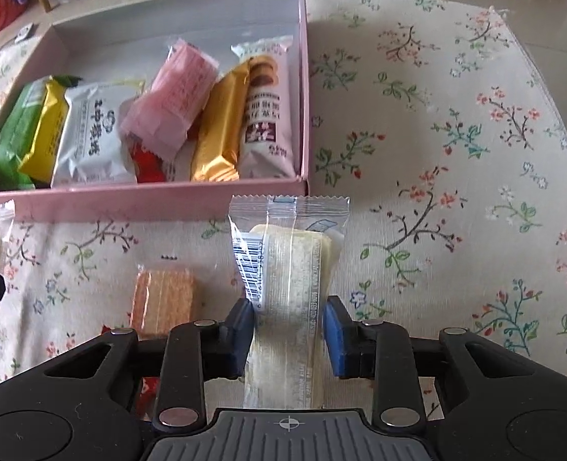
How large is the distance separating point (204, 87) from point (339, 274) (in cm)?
15.0

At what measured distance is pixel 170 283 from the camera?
19.5 cm

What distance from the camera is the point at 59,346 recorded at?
0.670 ft

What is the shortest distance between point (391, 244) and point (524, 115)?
156mm

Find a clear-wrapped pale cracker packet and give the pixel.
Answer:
(290, 265)

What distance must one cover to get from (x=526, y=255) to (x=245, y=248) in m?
0.171

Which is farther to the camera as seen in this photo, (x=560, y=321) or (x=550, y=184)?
(x=550, y=184)

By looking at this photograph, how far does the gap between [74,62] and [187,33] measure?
0.123 meters

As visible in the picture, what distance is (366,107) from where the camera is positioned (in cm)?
25.3

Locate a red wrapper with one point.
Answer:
(148,393)

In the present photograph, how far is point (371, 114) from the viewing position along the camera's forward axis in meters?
0.250

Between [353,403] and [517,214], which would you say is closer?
[353,403]

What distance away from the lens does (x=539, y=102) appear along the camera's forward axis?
0.783 ft

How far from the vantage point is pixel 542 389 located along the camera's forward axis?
56 millimetres

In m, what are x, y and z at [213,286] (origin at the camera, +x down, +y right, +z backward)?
(0.032, -0.040, -0.212)

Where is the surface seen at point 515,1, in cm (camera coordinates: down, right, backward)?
(-62.5, 64.1, -75.8)

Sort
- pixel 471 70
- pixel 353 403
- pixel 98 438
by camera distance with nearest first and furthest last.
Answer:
pixel 98 438 < pixel 353 403 < pixel 471 70

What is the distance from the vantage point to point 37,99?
23.0cm

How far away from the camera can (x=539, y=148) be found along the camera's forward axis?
0.732 feet

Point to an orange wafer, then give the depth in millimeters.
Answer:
(163, 300), 191 millimeters
